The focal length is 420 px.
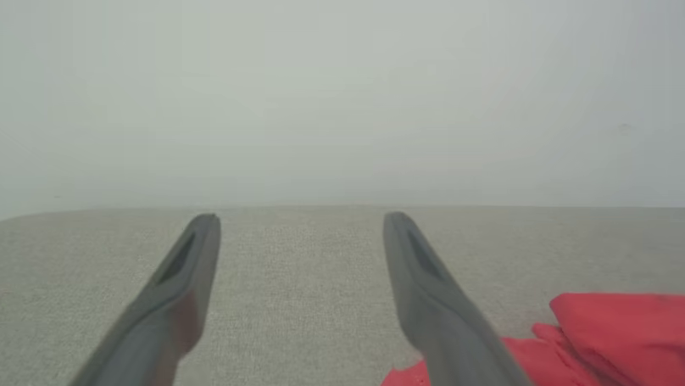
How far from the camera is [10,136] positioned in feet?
1.86

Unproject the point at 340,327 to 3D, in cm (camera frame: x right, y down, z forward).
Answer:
(-0.2, 10.2, 31.5)

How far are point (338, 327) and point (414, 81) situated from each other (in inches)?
16.30

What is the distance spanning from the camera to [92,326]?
11.73 inches

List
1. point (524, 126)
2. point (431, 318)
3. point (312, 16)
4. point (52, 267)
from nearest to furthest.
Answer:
point (431, 318) → point (52, 267) → point (312, 16) → point (524, 126)

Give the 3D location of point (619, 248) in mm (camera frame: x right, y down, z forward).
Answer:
(293, 59, 448)

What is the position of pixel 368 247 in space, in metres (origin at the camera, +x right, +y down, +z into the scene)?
(0.025, 0.055, 0.419)

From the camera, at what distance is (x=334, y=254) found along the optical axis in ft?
1.32

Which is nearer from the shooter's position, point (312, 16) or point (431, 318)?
point (431, 318)

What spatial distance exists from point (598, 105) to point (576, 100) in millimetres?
41

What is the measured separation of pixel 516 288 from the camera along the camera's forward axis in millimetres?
370

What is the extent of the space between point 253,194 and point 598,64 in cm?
56.6

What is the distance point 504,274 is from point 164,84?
0.49 metres

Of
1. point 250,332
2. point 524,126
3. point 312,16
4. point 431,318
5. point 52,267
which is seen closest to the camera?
point 431,318

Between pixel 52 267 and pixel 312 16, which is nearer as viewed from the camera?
pixel 52 267

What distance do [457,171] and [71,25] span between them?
1.969 feet

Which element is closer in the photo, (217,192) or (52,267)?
(52,267)

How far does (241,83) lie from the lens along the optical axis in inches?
22.81

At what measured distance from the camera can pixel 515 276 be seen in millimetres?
389

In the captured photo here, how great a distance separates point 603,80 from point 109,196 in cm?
79.0

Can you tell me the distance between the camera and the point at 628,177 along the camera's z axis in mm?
733

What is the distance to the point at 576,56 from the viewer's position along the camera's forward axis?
2.063 feet

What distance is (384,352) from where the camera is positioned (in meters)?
0.29
